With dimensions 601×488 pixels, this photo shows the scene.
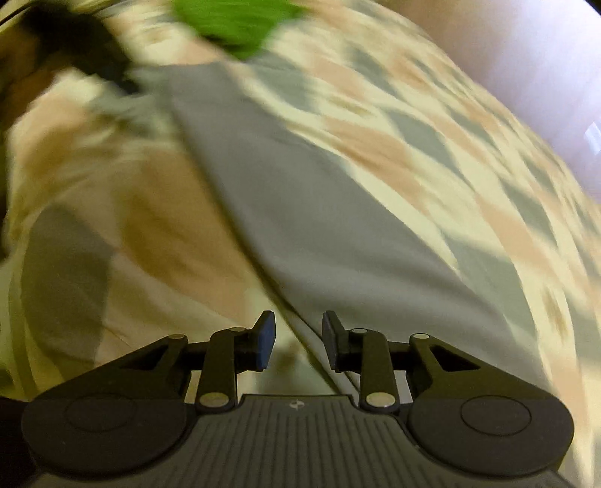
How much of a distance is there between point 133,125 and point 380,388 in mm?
365

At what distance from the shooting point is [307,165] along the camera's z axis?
309mm

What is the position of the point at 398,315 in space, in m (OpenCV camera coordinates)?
(0.083, 0.050, 0.222)

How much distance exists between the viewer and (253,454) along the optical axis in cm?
4.2

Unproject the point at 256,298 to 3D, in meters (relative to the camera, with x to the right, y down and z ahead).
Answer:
(-0.033, 0.033, 0.213)

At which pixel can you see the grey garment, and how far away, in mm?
[300,210], 266 mm

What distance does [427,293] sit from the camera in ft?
0.79

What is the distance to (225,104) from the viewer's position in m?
0.32

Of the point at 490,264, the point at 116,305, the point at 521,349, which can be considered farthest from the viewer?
the point at 490,264

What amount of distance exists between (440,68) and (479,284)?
0.93m

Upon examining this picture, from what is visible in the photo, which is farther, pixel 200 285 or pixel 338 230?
pixel 338 230

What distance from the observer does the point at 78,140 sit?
0.812 feet

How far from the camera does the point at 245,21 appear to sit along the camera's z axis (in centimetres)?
41.1

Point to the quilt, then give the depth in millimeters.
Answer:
(432,124), 502 millimeters

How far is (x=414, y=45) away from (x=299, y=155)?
92.8 cm

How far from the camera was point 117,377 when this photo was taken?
0.06 meters

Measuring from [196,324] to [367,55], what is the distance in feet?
2.36

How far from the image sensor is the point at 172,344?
3.30 inches

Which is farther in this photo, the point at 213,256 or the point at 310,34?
the point at 310,34
